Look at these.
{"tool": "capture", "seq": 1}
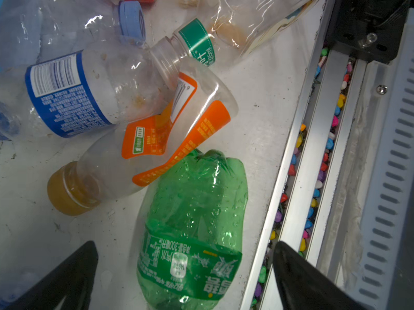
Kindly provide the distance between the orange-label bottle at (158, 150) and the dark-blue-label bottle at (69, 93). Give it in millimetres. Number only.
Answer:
76
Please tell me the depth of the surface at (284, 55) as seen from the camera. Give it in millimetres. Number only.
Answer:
199
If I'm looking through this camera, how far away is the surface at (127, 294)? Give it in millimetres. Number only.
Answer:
157
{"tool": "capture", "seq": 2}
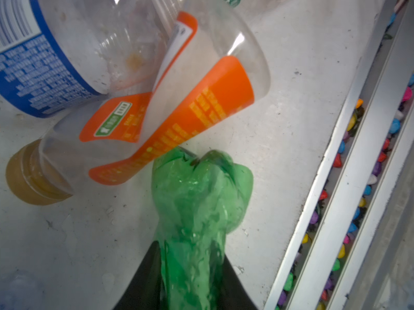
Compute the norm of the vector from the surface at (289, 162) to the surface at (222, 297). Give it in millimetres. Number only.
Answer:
106
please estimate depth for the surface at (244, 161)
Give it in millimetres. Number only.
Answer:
140
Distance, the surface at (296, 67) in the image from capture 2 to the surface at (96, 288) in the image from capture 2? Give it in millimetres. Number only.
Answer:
230
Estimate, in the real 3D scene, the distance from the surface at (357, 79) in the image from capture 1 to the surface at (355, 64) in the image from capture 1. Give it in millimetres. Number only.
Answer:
16
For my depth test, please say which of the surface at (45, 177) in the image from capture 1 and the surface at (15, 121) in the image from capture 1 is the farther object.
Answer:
surface at (45, 177) in the image from capture 1
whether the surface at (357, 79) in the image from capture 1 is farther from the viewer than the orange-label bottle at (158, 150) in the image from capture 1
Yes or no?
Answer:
Yes.
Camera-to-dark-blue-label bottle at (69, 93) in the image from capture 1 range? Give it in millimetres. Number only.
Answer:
114
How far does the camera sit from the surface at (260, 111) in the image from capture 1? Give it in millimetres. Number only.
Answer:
189
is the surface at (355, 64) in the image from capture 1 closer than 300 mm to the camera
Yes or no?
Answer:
Yes.
